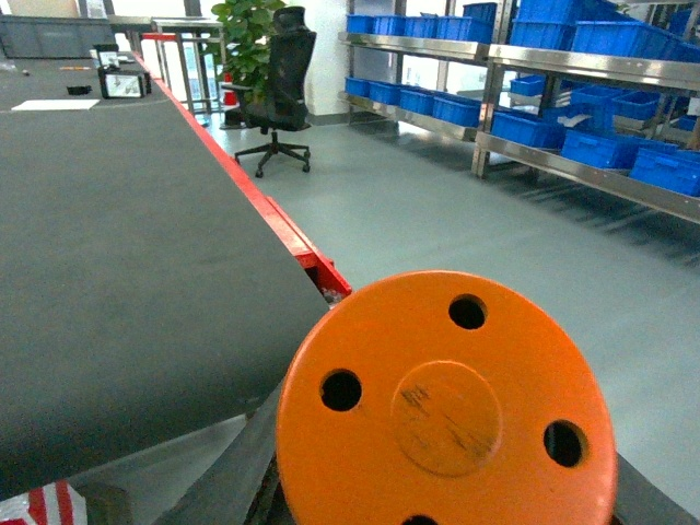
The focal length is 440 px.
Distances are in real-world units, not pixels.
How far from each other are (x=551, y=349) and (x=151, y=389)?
40.5cm

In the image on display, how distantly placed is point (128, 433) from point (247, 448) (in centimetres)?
38.7

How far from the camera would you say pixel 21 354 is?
0.413 metres

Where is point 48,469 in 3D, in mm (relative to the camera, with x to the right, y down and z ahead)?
(-260, 166, 369)

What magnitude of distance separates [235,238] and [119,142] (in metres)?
0.631

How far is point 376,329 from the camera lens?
71 millimetres

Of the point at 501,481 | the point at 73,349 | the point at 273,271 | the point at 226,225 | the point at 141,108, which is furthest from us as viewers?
the point at 141,108

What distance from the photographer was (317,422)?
0.227ft

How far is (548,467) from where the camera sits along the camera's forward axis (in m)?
0.066

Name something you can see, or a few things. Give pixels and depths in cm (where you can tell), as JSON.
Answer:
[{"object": "office chair", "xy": [279, 92]}, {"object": "plant", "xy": [243, 33]}, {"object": "orange cap", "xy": [443, 409], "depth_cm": 6.9}]

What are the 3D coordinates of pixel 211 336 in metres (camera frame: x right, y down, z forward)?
(-0.149, 0.065, 0.450)

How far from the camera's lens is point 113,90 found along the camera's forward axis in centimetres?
150.9

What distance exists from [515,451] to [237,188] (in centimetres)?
81.2

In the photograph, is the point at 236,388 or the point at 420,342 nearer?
the point at 420,342

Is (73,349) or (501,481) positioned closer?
(501,481)

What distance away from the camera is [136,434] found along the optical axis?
395mm

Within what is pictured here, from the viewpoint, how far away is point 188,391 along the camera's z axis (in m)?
0.413

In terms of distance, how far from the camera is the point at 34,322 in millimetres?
456
